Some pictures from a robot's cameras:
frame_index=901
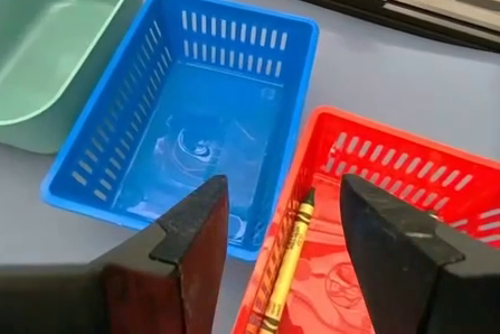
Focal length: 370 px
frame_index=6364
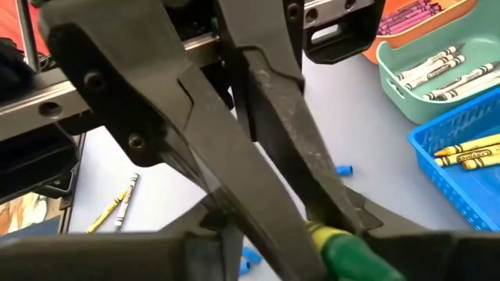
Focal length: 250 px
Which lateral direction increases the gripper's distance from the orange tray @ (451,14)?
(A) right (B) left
B
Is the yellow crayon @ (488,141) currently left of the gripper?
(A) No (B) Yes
A
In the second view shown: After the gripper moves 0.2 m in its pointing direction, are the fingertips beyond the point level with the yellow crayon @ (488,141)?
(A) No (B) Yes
B
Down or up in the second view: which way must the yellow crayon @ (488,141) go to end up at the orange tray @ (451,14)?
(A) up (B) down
A
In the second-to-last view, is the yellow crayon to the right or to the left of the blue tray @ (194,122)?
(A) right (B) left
A
